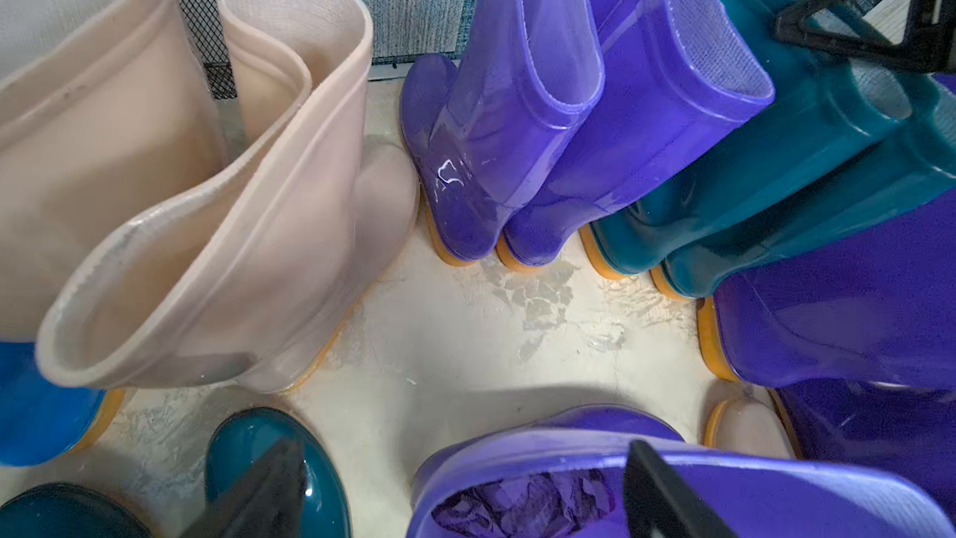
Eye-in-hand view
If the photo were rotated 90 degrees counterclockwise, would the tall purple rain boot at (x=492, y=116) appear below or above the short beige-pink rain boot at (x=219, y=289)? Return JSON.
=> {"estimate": "above"}
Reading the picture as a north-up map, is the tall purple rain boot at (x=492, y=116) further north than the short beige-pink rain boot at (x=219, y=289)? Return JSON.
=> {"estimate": "yes"}
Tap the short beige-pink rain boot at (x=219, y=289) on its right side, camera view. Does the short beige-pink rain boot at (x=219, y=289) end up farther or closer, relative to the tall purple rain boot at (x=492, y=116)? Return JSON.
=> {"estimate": "farther"}
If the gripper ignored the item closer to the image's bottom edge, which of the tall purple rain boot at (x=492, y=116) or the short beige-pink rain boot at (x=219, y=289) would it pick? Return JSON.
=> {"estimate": "the tall purple rain boot"}
